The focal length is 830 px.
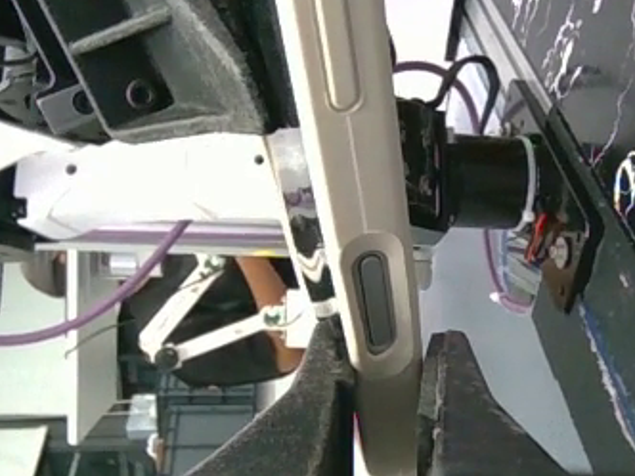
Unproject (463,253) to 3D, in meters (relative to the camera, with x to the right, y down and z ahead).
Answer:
(0.136, 0.014, 0.753)

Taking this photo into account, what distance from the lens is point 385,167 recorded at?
0.104m

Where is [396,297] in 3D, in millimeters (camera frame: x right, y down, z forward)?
(11, 8, 114)

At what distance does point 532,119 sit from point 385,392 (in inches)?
18.79

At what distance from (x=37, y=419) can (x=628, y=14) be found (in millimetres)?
3210

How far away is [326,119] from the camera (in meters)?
0.100

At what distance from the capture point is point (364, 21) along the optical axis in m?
0.094

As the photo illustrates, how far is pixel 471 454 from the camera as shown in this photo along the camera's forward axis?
8.5cm

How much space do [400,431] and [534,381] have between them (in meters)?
0.447

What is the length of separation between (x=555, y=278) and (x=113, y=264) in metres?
0.735

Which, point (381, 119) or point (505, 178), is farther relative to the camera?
point (505, 178)

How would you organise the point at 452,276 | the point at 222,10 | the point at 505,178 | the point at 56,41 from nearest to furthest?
the point at 222,10 → the point at 56,41 → the point at 505,178 → the point at 452,276

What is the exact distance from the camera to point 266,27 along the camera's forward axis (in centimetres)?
14.6

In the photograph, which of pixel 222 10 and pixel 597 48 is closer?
pixel 222 10

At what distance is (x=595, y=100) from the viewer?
457 mm

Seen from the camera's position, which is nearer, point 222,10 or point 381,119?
point 381,119

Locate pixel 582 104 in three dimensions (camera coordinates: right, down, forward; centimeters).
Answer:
(15.9, -8.0, 48.0)

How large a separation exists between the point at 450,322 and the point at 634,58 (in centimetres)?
42.8

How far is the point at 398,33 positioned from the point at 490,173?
0.333m

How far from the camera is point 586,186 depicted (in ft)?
1.548

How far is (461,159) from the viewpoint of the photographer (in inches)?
20.53

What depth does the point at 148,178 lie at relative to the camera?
532mm

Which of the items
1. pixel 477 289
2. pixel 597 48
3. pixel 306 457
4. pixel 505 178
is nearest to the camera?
pixel 306 457
